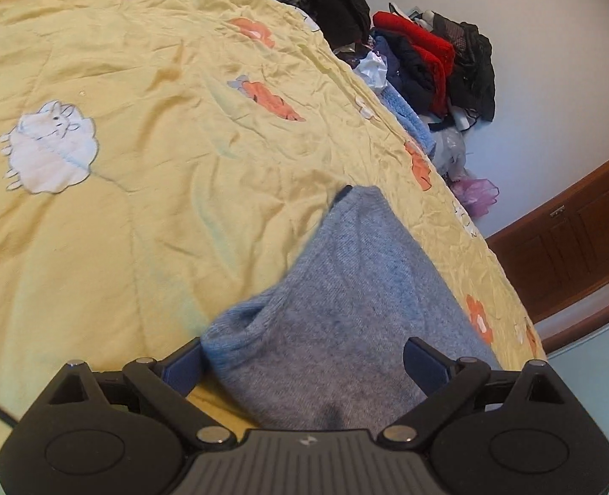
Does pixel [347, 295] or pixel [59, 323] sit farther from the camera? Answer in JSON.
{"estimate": "pixel [347, 295]"}
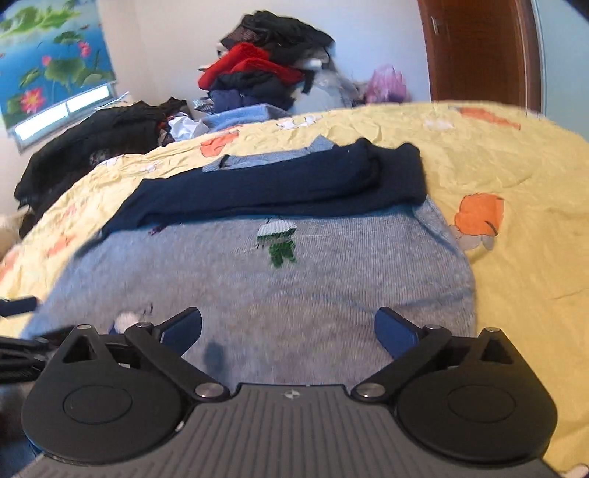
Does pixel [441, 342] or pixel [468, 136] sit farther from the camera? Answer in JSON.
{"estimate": "pixel [468, 136]"}
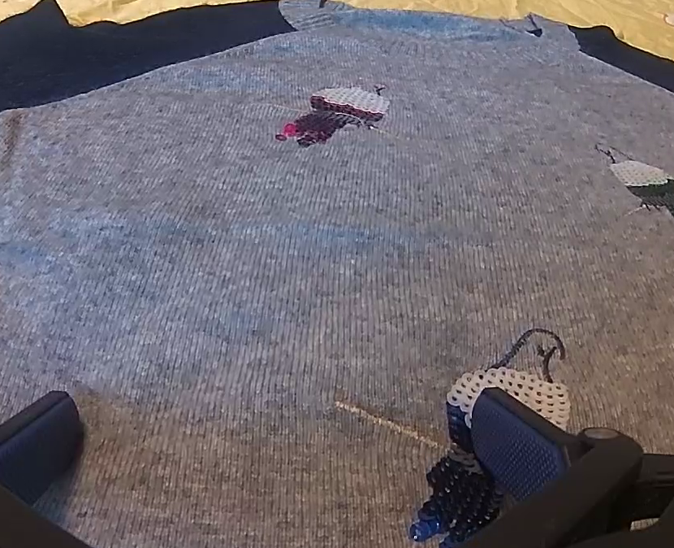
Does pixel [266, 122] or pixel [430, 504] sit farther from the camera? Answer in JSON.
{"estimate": "pixel [266, 122]"}
